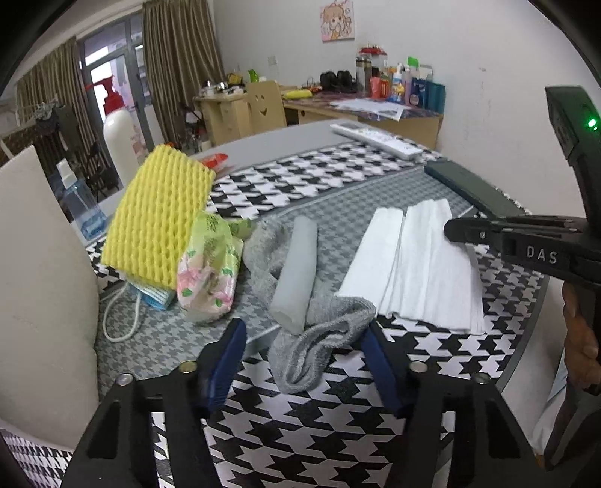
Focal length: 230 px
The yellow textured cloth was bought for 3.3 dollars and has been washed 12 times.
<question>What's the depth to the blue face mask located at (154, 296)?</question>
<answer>0.142 metres.</answer>
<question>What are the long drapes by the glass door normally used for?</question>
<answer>They are normally used to block light and give privacy.</answer>
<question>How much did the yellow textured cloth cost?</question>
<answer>3.3 dollars</answer>
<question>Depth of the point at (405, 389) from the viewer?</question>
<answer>0.065 metres.</answer>
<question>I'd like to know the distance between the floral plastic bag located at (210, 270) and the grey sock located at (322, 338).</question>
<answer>0.080 metres.</answer>
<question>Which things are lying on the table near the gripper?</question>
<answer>A yellow textured cloth, a floral pouch, a grey sock, a grey cylinder and folded white tissues</answer>
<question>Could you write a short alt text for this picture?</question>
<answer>A gripper reaches over a patterned table holding a few soft household items in a bright room.</answer>
